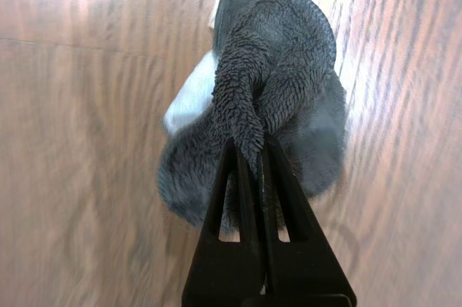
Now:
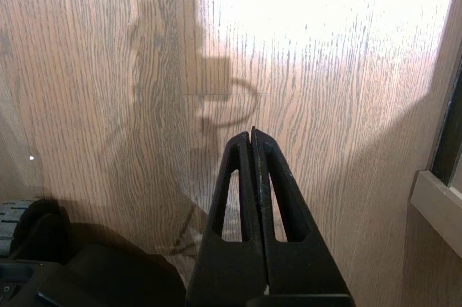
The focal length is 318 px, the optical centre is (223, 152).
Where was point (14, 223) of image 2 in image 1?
out of view
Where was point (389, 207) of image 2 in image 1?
out of view
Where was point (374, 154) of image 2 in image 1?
out of view
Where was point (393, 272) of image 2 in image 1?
out of view
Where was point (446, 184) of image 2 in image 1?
out of view
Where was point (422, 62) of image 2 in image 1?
out of view
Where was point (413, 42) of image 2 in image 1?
out of view
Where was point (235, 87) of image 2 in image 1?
out of view
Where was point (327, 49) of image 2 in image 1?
out of view
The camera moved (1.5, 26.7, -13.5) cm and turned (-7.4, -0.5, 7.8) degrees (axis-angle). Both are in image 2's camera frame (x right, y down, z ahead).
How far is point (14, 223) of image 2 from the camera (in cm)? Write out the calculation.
Same point in image 1: out of view, so can't triangulate
Depth ≈ 43.7 cm
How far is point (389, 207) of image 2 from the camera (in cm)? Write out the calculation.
Same point in image 1: out of view, so can't triangulate
Depth ≈ 53.7 cm
